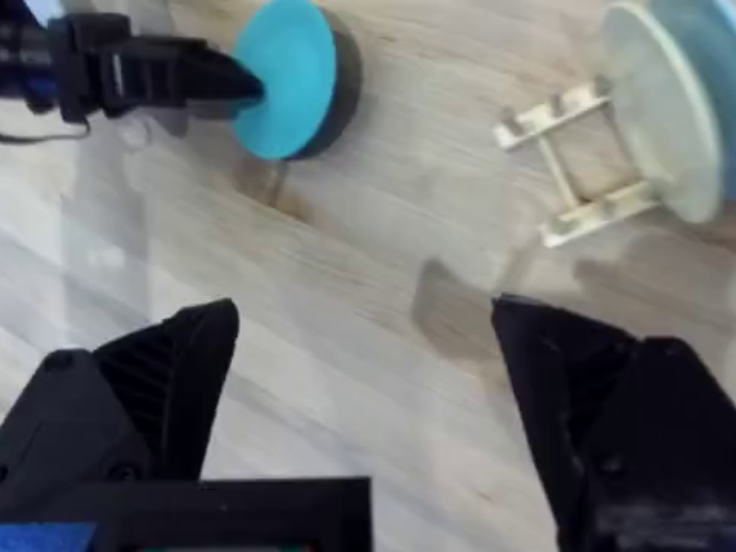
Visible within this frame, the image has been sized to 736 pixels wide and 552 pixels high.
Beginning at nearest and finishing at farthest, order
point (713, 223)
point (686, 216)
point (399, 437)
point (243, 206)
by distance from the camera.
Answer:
1. point (686, 216)
2. point (713, 223)
3. point (399, 437)
4. point (243, 206)

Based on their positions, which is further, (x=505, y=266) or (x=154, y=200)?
(x=154, y=200)

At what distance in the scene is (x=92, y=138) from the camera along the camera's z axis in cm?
50.0

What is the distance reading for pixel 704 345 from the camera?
1.100 feet

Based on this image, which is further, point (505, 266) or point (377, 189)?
point (377, 189)

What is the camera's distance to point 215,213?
457 millimetres

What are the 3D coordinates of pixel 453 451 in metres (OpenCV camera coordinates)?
(0.060, 0.123, 0.397)

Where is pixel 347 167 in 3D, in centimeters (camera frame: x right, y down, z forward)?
(-1.5, -8.0, 41.1)

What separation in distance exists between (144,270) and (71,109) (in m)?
0.163

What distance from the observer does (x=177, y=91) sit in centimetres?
37.3

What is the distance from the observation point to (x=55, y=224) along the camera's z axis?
1.717 ft

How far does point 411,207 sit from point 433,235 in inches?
0.98

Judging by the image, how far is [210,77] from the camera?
38.5cm

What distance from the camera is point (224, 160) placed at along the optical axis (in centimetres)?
45.0

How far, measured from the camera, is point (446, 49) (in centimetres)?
38.0

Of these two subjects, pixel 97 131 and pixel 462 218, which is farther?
pixel 97 131

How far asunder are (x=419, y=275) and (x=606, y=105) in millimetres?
161

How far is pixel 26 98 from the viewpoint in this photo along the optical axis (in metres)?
0.391

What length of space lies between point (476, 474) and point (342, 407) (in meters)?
0.107

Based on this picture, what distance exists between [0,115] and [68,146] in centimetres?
9.6

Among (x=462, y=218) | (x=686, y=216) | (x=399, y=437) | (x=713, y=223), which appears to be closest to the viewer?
(x=686, y=216)

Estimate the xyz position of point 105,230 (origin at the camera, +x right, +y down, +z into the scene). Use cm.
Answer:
(-23.7, -4.1, 50.2)

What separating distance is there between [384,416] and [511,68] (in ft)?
0.845
